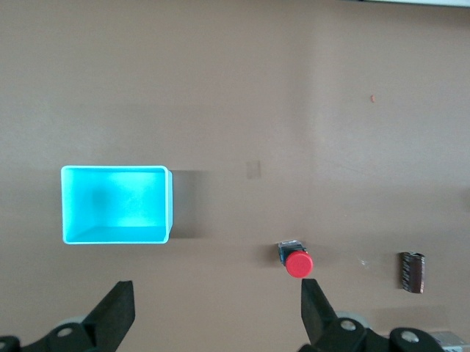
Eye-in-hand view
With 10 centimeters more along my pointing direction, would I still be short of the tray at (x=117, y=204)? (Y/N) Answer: Y
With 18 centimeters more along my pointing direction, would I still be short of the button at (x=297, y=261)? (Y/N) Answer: Y
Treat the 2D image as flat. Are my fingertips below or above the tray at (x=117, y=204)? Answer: below
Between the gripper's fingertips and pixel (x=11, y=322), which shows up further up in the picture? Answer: the gripper's fingertips
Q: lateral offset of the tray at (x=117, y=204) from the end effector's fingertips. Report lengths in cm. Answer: left 18.4
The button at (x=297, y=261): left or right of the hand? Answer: right
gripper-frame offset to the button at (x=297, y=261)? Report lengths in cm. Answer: right 9.4, then down 7.5, then forward 23.1
